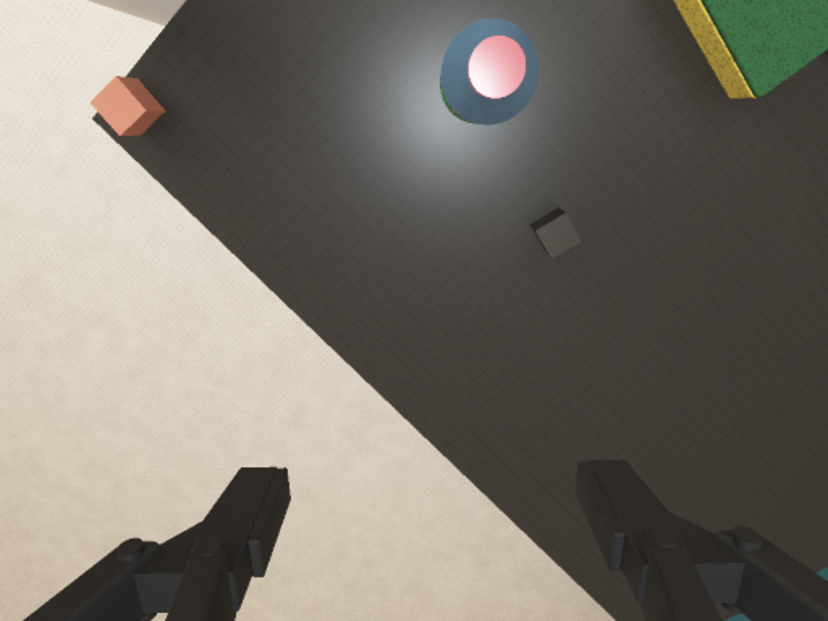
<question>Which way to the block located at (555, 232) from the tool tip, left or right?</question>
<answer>Right</answer>
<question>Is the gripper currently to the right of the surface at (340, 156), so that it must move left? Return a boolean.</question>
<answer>True</answer>
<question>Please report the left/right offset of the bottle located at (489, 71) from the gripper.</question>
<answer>3.5 cm right</answer>
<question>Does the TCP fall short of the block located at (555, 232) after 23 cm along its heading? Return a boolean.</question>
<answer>True</answer>
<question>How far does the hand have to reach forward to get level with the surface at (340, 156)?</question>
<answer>Approximately 33.4 cm</answer>
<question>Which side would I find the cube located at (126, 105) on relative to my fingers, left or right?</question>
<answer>Left</answer>
